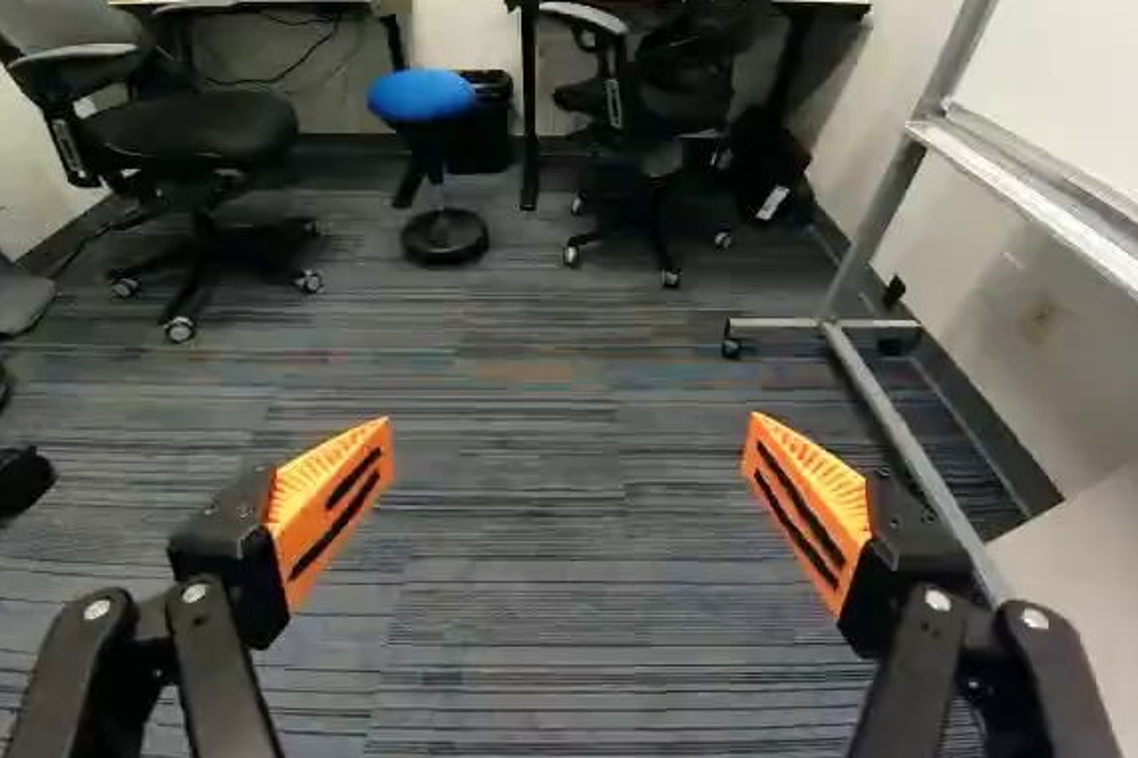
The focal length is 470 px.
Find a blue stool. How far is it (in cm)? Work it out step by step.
Pixel: (422, 102)
Endpoints: (420, 71), (436, 263)
Span in pixels = √((436 - 420)² + (263 - 71)²) = 193 px
True span ≈ 59.8 cm
Depth = focal length × true span / span in pixels = 470 × 59.8 / 193 = 145.6 cm
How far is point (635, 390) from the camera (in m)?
1.267
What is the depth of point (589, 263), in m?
1.736
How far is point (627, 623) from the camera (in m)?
0.849
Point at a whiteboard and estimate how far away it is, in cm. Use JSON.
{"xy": [1071, 66], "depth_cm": 66.9}
